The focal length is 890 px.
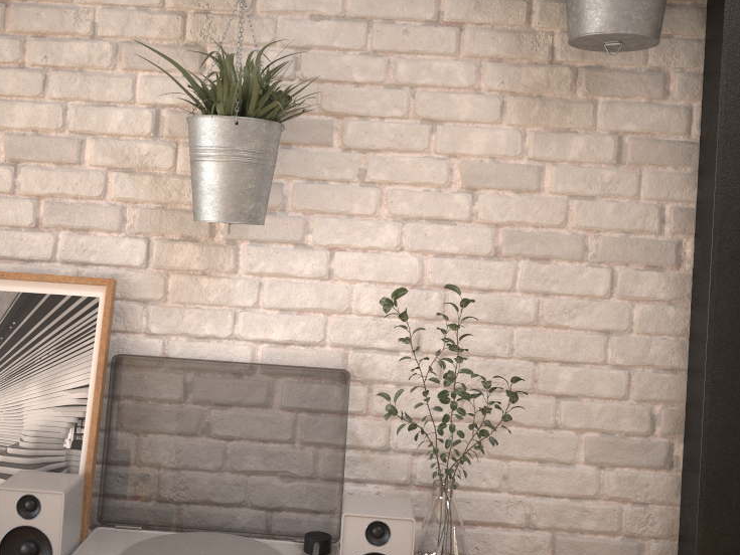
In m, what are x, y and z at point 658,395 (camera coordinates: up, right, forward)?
(-0.25, 0.61, 1.95)

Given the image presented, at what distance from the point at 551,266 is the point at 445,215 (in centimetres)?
25

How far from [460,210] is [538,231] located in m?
0.17

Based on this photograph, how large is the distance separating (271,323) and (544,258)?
60 centimetres

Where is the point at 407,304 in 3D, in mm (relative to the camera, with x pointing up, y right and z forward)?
(-56, 79, 1934)

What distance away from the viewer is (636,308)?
6.36 ft

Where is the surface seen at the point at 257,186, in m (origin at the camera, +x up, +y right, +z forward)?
(0.17, -0.22, 1.69)

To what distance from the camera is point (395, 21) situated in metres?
1.90

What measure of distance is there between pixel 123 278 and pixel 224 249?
229mm

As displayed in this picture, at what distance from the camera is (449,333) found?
194 centimetres

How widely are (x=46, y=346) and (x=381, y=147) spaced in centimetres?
83

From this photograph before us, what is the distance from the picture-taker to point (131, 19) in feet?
6.22

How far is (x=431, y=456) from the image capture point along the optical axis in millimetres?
1796

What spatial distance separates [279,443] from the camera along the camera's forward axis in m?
1.92

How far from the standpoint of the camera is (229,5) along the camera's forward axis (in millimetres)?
1894

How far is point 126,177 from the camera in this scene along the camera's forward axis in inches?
75.3

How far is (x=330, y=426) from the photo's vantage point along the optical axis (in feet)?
6.32

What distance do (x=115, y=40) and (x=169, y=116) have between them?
0.68ft
